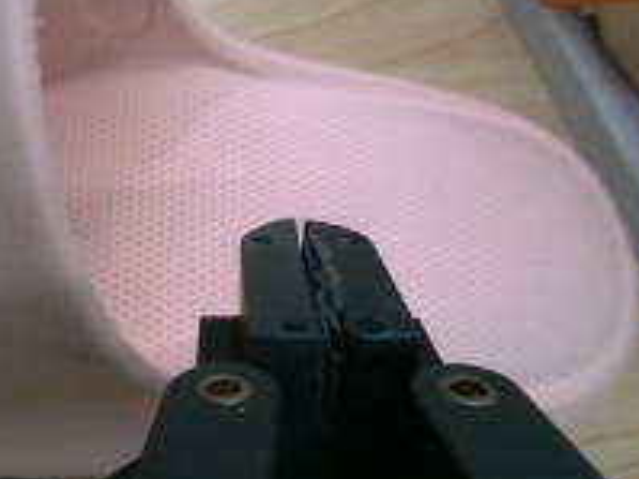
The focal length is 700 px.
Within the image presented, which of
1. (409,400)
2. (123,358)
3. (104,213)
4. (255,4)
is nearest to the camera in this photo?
(409,400)

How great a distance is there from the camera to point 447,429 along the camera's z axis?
69mm

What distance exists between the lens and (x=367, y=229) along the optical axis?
0.149 meters

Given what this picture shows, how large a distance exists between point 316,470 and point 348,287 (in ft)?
0.075

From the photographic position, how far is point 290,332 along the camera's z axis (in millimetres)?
80

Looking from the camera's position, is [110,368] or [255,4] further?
[255,4]

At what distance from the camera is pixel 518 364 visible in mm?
150

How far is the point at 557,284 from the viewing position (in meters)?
0.161

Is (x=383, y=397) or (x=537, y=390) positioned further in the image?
(x=537, y=390)

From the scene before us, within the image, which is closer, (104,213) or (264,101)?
(104,213)

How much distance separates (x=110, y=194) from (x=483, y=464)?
0.094 meters

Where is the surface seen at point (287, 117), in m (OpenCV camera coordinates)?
(-0.007, -0.026, 0.152)

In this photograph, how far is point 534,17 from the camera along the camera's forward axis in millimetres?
227

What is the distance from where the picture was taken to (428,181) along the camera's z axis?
160 millimetres

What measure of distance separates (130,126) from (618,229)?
4.50 inches

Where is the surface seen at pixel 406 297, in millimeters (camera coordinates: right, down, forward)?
(17, 12, 147)

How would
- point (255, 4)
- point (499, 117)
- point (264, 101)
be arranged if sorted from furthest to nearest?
point (255, 4) → point (499, 117) → point (264, 101)

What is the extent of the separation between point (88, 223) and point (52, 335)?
44 millimetres

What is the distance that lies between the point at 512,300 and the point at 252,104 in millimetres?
70

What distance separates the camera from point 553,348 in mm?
155

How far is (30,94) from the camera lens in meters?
0.080

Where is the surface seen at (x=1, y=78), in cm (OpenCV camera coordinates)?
(-3.7, -1.9, 7.8)
